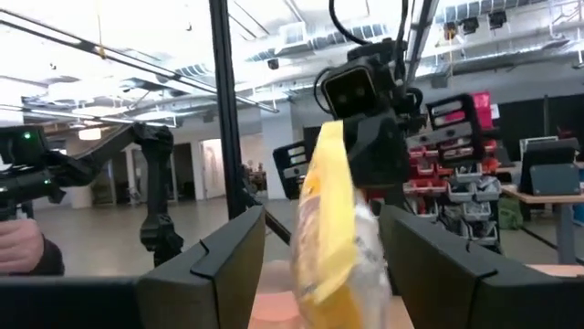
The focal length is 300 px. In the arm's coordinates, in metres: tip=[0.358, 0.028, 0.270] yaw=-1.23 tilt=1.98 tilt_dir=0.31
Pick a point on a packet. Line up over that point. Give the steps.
Packet: at (339, 272)
Spot straight below the gripper: (327, 291)
Offset right in the picture ≈ 0.005 m
Offset up in the picture ≈ 0.003 m
Picture right, in the arm's axes = (cos(yaw), sin(yaw)) = (cos(-1.23), sin(-1.23)) = (0.334, -0.942)
Picture up, in the arm's axes = (-sin(yaw), cos(yaw)) = (0.942, 0.334)
Move = offset right × picture right + offset up × picture up = 0.005 × (0.334, -0.942) + 0.003 × (0.942, 0.334) = (0.004, -0.004) m
Target = tip + move = (0.358, 0.028) + (0.004, -0.004) = (0.362, 0.024) m
Length of the move = √(0.004² + (-0.004)²) = 0.006 m
Lined up to begin with (within 0.02 m)? 0.006 < 0.02, so yes
